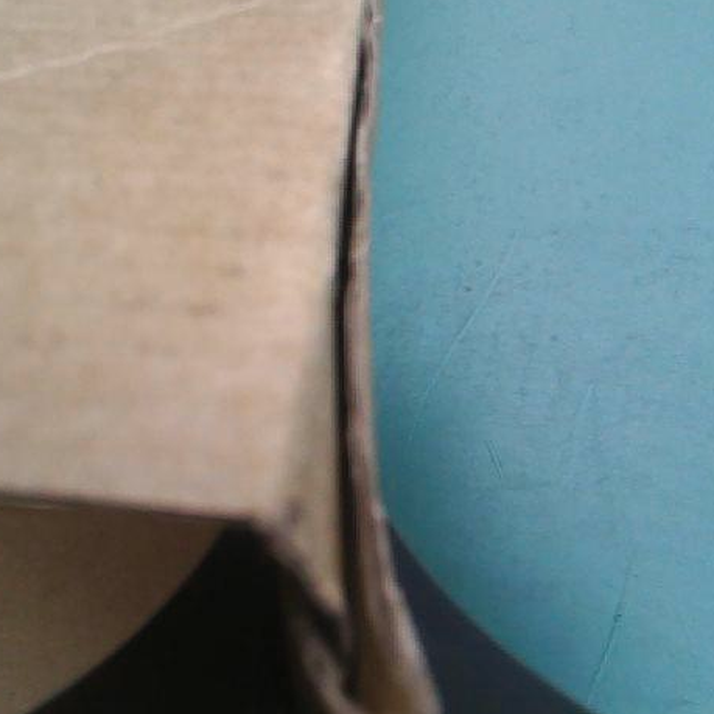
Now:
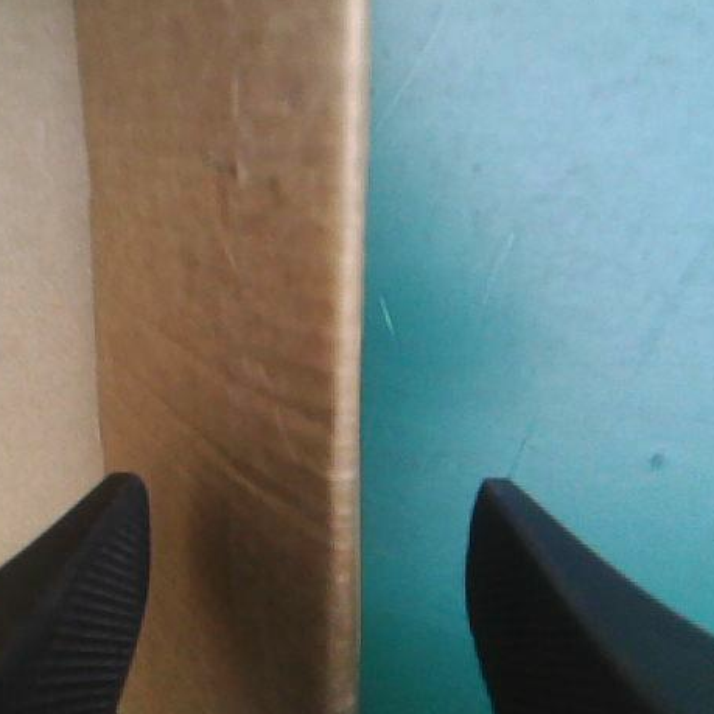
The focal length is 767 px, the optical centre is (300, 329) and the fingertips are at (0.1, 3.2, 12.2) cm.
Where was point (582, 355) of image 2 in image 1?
[666, 485]
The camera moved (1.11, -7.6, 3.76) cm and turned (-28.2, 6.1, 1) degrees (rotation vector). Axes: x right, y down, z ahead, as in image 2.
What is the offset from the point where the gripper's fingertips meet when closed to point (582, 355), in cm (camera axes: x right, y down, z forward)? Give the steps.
In image 1: (666, 485)
Lens distortion: small
Corrected for the turn = (666, 485) rotated by (28.2, -6.1, -1) degrees = (576, 94)
Shift in y = 94 - 355 = -261 px
Pixels from centre = 94 - 329 = -235 px
Depth = (focal length * move down - pixels from centre * move ahead) / shift = (767 * (-7.6) - (-235) * 3.76) / (-261) = (-5829.2 - (-883.6)) / (-261) = -4945.6 / (-261) = 18.9 cm
Right of the camera = (x - centre x) * depth / focal length = (582 - 300) * 18.9 / 767 = 6.9 cm
Down from the camera = (y - centre y) * depth / focal length = (355 - 329) * 18.9 / 767 = 0.6 cm
Offset = (right, down, depth) - fingertips = (6.9, 0.6, 18.9) - (0.1, 3.2, 12.2) = (6.8, -2.6, 6.7) cm
Would the fingertips close on that exact spot? no
